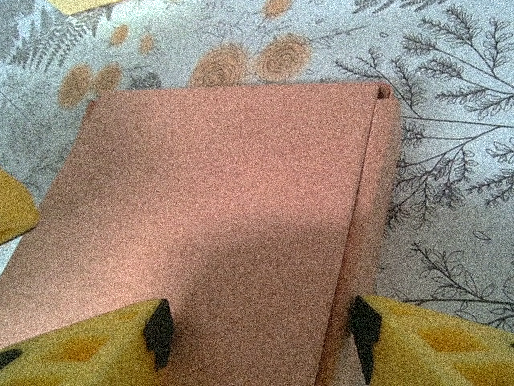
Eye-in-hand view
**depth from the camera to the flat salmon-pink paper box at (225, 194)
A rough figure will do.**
Approx. 11 cm

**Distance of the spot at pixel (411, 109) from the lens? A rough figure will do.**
Approx. 13 cm

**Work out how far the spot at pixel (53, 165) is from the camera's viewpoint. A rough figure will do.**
Approx. 24 cm

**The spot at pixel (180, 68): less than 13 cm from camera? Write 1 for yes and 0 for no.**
0

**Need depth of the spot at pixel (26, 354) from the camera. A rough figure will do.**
Approx. 6 cm

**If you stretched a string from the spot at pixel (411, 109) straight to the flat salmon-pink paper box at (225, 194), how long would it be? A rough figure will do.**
Approx. 9 cm

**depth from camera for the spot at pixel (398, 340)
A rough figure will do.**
Approx. 7 cm

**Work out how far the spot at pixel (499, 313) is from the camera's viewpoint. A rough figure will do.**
Approx. 10 cm

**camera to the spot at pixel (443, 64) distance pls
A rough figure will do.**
Approx. 13 cm

